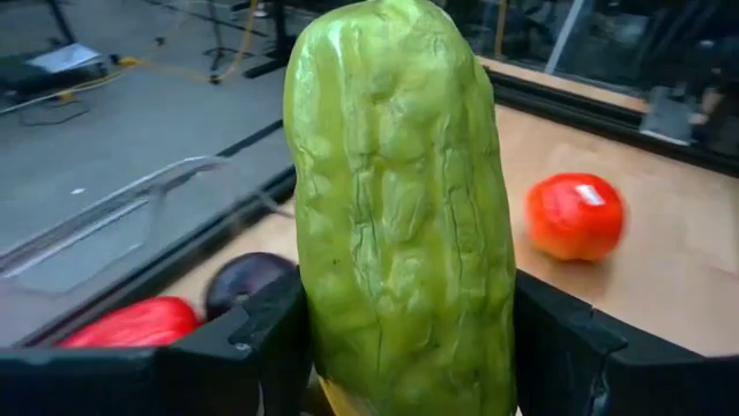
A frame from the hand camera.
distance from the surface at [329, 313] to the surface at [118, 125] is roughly 2.69m
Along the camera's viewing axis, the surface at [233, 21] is 3.64m out.
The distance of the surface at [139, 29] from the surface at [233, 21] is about 0.87m.
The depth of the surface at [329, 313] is 0.08m.
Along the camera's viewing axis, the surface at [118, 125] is 2.23m out.
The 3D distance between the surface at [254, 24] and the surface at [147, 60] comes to 1.04m.
